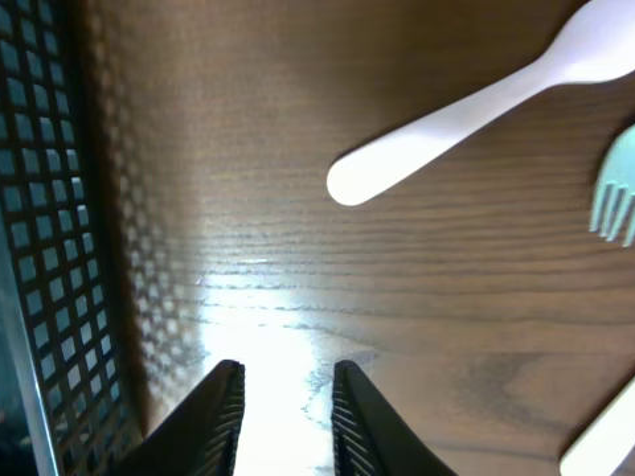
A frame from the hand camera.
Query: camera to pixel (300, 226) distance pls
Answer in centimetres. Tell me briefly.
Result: 20.7cm.
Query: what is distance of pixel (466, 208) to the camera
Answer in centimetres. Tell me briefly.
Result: Somewhere near 20.3cm.
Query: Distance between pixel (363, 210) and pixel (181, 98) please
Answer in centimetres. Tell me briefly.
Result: approx 10.0cm
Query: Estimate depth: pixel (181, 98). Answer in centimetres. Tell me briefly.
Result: 19.6cm, roughly.
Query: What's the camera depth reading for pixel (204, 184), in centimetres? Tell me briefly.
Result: 20.4cm, roughly.
